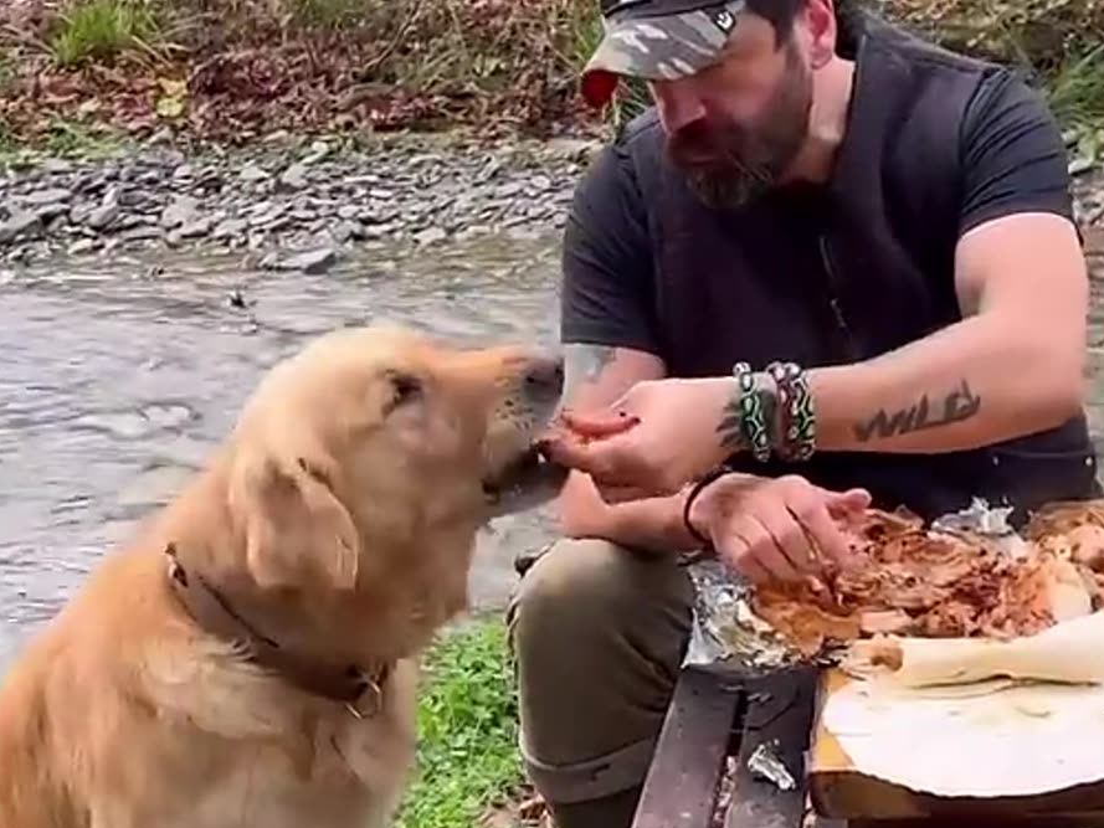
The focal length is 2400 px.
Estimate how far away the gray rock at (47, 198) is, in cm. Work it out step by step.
Edges: (23, 200), (71, 193)
True span ~ 19.1 cm
Span in pixels = sqrt((71 - 23)**2 + (200 - 193)**2) = 49 px
Depth = focal length * true span / span in pixels = 2400 * 19.1 / 49 = 935.5 cm
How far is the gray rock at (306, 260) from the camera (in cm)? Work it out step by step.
Edges: (263, 266), (340, 253)
True span ~ 27.1 cm
Span in pixels = sqrt((340 - 263)**2 + (266 - 253)**2) = 78 px
Depth = focal length * true span / span in pixels = 2400 * 27.1 / 78 = 833.8 cm
